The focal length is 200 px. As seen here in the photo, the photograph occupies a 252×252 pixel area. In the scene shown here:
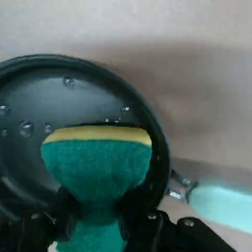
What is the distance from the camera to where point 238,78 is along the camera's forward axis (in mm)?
144

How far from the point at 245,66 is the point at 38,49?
14.4 cm

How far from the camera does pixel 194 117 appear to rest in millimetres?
156

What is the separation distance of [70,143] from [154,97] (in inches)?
2.76

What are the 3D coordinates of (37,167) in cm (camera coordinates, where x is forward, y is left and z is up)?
(17.9, 8.0, -3.8)

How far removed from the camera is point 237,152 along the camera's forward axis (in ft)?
0.542

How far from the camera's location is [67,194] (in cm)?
12.1

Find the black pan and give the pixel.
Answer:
[34, 144]

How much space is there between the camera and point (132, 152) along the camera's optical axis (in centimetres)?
12.1

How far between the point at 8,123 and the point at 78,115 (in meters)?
0.062

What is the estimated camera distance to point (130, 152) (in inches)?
4.78

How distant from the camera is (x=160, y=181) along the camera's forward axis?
15.7 centimetres

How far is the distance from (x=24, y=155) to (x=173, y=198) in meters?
0.140

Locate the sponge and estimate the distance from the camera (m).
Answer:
(96,163), 0.120 m

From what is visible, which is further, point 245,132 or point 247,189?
point 245,132

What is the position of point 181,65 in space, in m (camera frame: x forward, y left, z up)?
(0.142, -0.038, 0.041)

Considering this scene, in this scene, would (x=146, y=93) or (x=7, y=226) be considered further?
(x=146, y=93)

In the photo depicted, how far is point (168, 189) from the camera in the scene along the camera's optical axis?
157mm

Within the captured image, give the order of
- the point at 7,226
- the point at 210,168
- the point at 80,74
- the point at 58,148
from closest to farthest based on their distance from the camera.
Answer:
the point at 7,226 → the point at 58,148 → the point at 80,74 → the point at 210,168
